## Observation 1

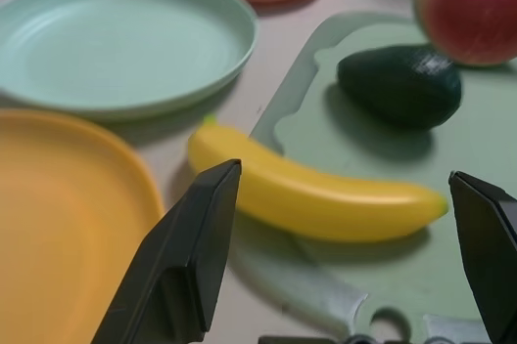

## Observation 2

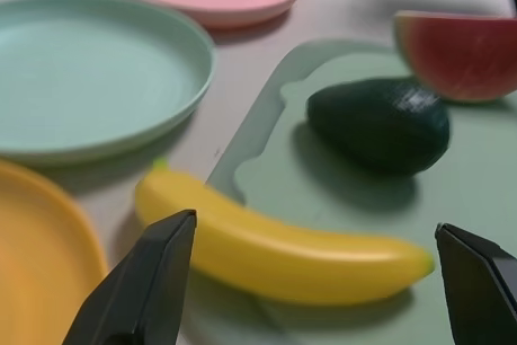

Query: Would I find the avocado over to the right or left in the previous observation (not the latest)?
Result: right
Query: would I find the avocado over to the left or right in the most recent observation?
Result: right
